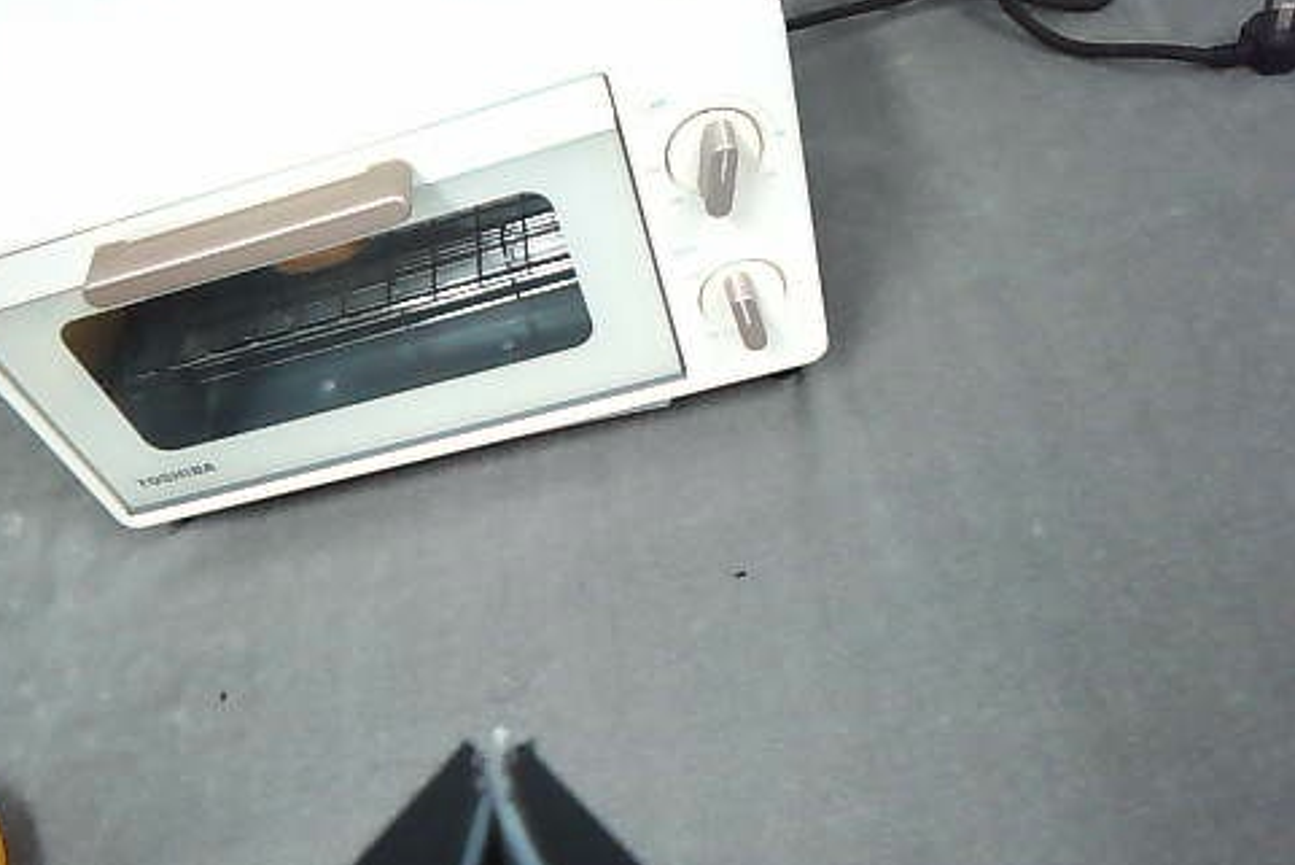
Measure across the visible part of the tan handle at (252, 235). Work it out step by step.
True size ≈ 13.0 cm
Edges: (84, 285), (409, 189)
Apparent size = √((409 - 84)² + (285 - 189)²) = 339 px
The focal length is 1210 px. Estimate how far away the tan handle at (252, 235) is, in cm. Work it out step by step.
Depth = focal length · true size / apparent size = 1210 · 13.0 / 339 = 46.4 cm
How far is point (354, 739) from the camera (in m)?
0.536
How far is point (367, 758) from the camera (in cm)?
52.8
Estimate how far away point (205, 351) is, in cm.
53.7
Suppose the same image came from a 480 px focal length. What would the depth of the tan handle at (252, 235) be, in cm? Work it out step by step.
Depth = focal length · true size / apparent size = 480 · 13.0 / 339 = 18.4 cm
